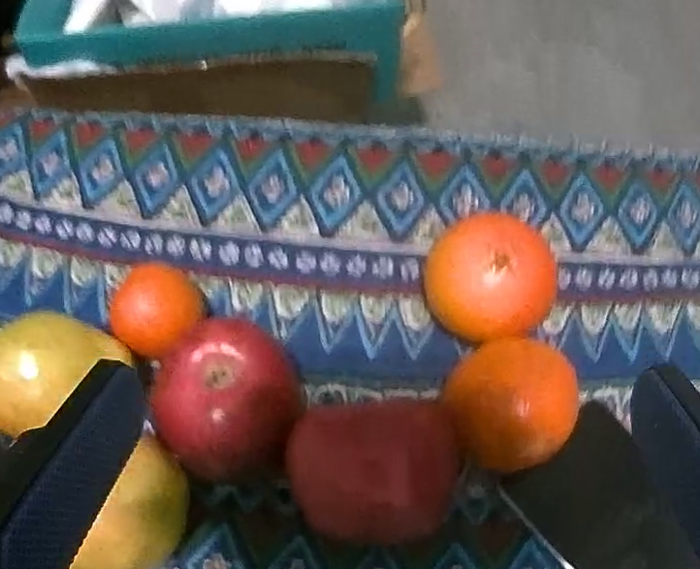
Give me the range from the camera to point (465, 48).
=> 965 millimeters
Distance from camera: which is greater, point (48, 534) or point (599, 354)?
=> point (599, 354)
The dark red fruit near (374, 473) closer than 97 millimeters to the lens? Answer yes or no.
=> no
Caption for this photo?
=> A gripper reaches over an assortment of colorful fruit on a patterned cloth.
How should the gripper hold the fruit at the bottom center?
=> Grip it gently around its sides so it doesn't bruise.
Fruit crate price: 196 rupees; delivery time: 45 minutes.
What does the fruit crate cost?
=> The fruit crate costs 196 rupees.
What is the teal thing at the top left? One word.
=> Box
